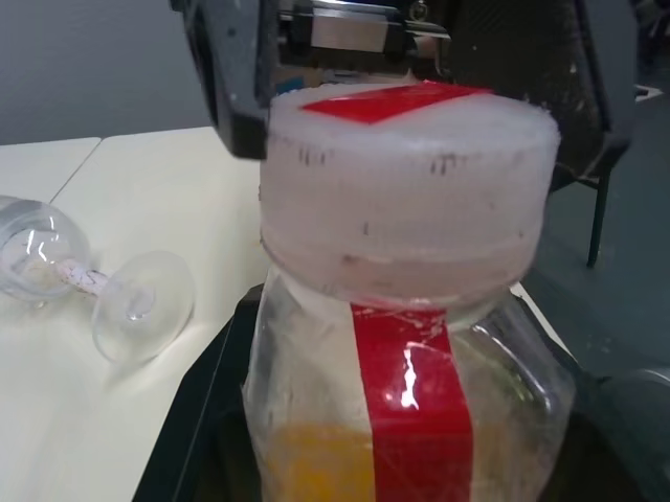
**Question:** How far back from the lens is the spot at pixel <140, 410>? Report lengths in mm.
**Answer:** 221 millimeters

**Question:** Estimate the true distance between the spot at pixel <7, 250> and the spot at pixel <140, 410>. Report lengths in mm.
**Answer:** 137 millimeters

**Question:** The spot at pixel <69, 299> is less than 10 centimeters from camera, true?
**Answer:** no

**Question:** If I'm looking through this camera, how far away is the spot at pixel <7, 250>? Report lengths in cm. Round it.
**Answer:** 26 centimeters

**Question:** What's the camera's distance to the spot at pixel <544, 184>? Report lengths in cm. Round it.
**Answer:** 6 centimeters

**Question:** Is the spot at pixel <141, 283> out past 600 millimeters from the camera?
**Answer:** no

